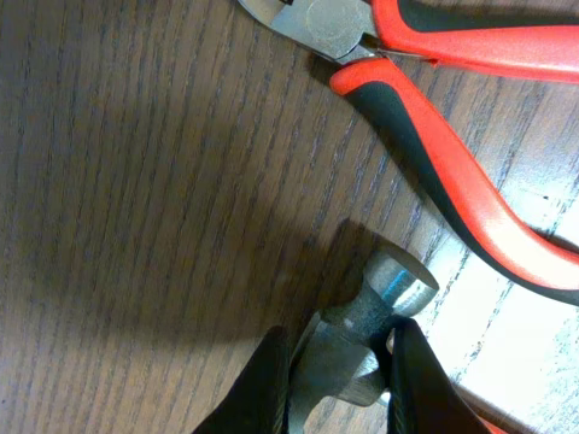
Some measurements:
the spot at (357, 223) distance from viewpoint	3.7 inches
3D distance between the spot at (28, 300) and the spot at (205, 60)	3.3 inches
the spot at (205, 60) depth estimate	3.5 inches
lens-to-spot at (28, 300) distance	4.4 inches
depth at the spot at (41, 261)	4.3 inches
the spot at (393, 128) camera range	3.1 inches
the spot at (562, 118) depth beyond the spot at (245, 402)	0.9 inches
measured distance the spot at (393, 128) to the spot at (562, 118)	1.6 inches
